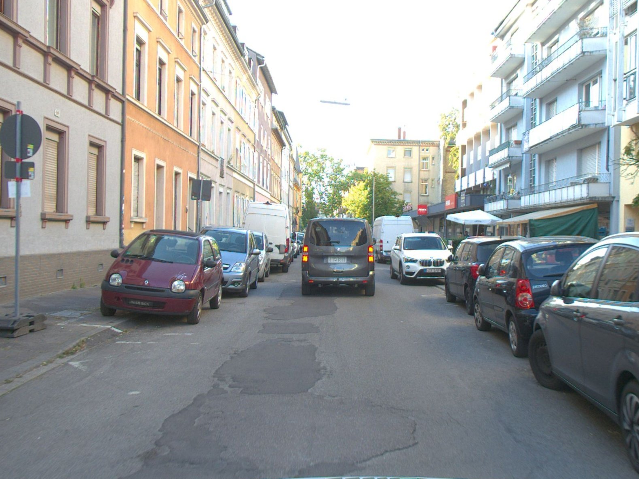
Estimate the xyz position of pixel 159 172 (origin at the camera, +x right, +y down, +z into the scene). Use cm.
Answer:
(-563, -225, 2322)

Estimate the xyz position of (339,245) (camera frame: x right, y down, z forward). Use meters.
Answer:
(0.48, 0.13, 15.53)

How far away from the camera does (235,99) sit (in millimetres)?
39138

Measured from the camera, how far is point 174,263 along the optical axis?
1107cm

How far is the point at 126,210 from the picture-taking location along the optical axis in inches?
749

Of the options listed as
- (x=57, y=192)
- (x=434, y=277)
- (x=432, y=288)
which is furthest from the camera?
(x=434, y=277)

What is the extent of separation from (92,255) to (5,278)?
428 cm

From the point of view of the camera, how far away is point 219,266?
42.0ft

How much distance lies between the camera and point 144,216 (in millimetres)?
20842

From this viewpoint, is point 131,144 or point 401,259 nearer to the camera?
point 131,144

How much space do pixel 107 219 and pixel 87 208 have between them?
3.69 feet

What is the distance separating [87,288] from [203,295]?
5.54 m

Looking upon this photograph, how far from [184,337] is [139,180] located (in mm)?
11950

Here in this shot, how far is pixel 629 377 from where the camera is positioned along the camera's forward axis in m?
4.68

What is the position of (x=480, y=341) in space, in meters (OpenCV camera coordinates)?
(2.43, 1.46, 9.78)

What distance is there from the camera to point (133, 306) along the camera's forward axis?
34.3 feet

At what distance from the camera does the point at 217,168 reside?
33.6m

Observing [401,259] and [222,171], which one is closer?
[401,259]

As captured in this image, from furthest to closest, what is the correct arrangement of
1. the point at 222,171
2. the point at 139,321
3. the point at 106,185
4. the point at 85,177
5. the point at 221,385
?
1. the point at 222,171
2. the point at 106,185
3. the point at 85,177
4. the point at 139,321
5. the point at 221,385

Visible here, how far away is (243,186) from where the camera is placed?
43860mm

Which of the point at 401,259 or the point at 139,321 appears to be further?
the point at 401,259

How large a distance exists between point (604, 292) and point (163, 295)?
7.11 metres

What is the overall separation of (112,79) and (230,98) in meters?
20.6
